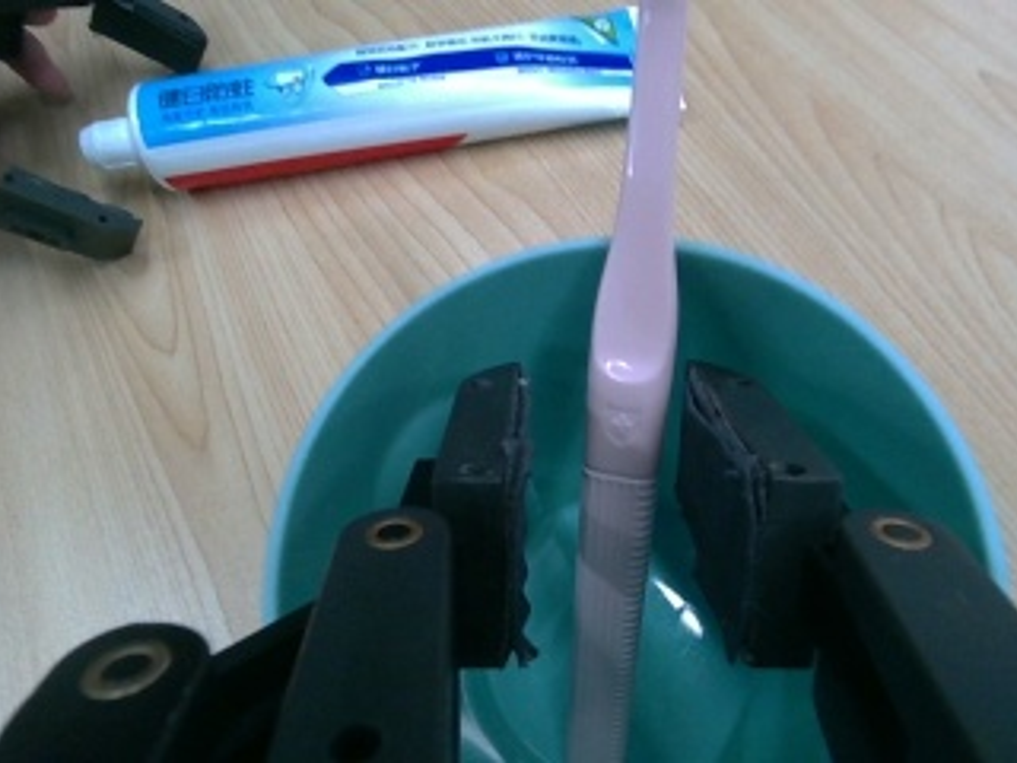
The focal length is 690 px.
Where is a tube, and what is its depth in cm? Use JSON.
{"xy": [427, 93], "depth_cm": 23.4}
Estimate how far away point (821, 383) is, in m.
0.096
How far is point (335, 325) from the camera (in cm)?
22.4
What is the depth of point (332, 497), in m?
0.101
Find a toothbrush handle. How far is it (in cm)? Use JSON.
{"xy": [608, 570], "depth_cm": 9.6}
